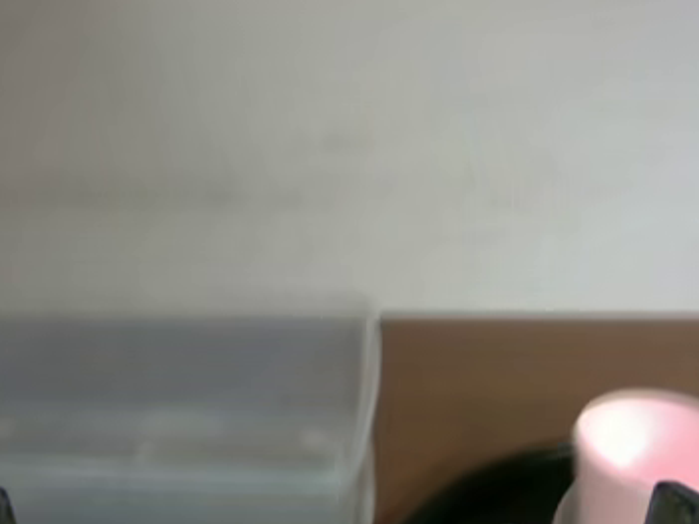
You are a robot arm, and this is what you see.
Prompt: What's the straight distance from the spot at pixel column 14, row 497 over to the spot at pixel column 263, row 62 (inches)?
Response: about 16.2 in

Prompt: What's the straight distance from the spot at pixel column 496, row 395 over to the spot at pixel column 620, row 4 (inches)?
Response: about 13.2 in

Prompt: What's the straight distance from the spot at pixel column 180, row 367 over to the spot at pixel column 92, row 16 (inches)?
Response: about 12.7 in

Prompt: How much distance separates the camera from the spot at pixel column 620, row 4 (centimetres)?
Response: about 54.4 cm

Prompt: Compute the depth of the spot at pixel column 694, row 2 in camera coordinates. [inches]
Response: about 21.3 in

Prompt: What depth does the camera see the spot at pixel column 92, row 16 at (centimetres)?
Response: about 55.9 cm

